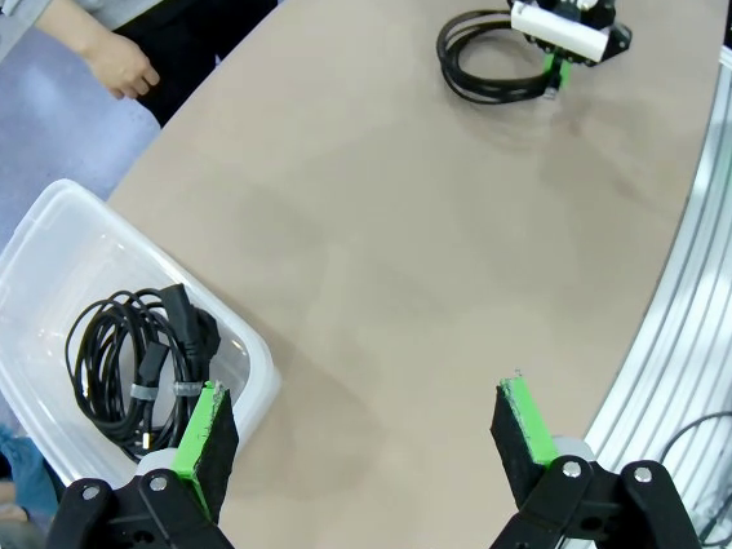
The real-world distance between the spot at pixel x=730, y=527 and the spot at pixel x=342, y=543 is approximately 50.9cm.
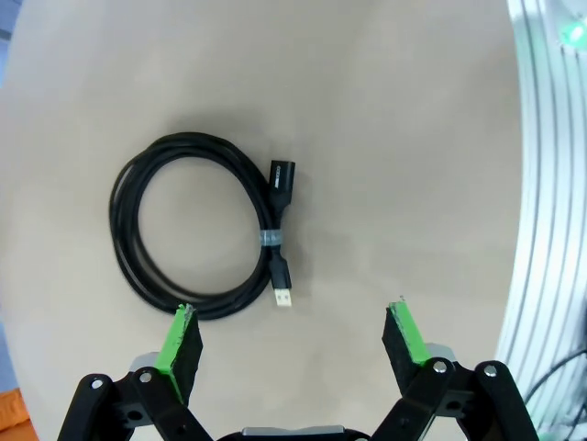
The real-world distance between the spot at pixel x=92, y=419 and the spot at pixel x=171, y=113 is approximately 24.3cm.
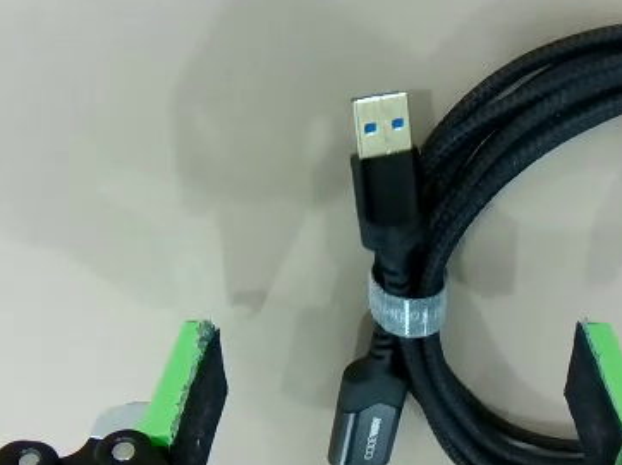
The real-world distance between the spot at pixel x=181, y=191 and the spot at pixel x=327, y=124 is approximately 4.0cm.
